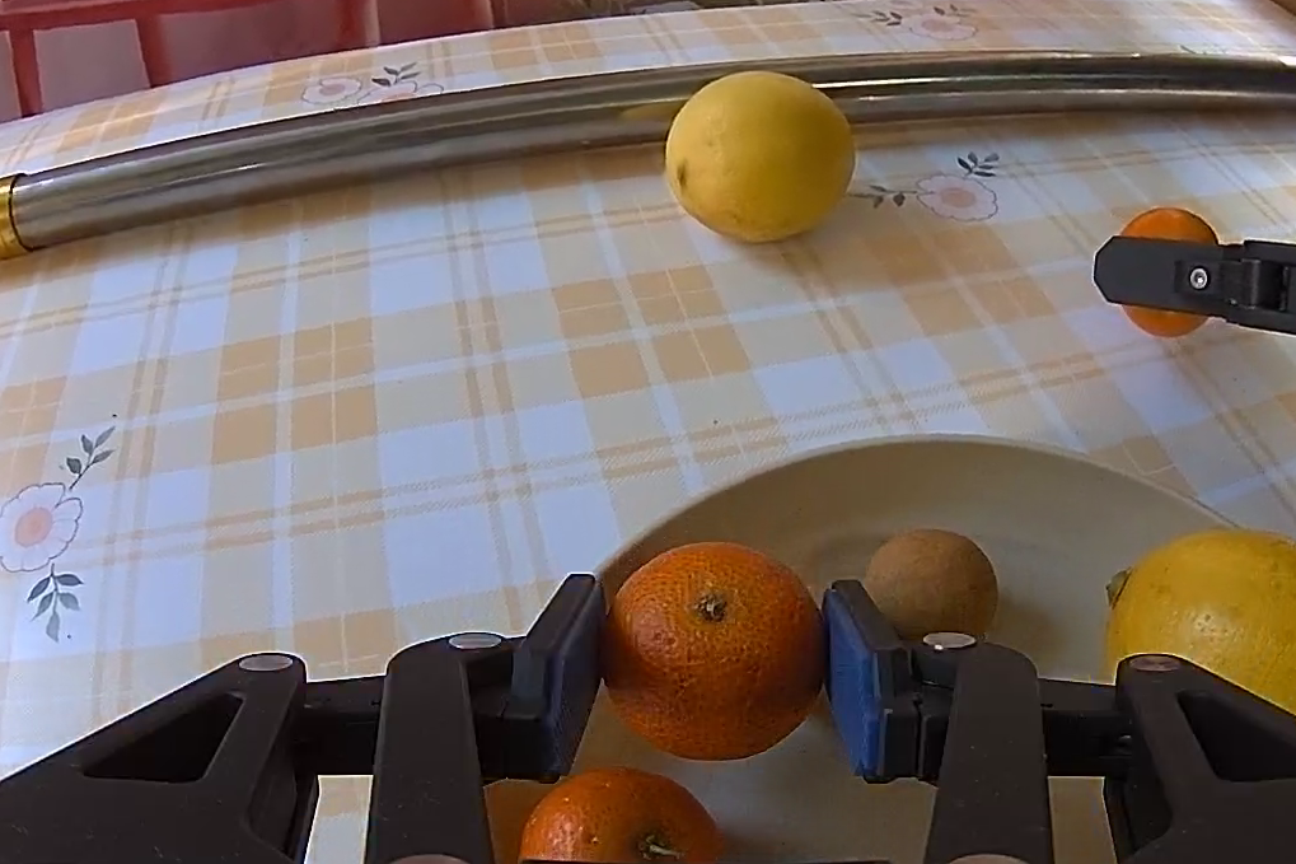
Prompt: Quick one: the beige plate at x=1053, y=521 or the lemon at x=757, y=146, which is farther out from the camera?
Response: lemon

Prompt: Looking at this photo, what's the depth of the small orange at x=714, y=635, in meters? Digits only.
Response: 0.129

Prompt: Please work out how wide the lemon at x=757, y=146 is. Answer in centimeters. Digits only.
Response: 5.9

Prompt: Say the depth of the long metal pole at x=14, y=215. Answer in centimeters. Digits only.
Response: 28.3

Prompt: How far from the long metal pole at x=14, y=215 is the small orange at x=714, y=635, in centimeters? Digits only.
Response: 31.6

